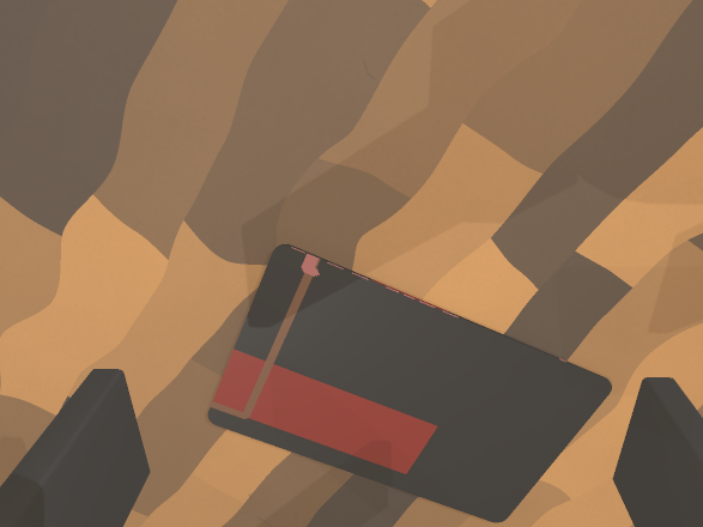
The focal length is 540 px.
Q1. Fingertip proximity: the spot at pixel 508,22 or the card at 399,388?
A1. the card at 399,388

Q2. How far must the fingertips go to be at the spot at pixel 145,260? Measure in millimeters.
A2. approx. 64 millimeters

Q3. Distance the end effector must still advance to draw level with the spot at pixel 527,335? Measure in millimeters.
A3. approx. 34 millimeters

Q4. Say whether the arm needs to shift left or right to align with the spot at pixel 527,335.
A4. right

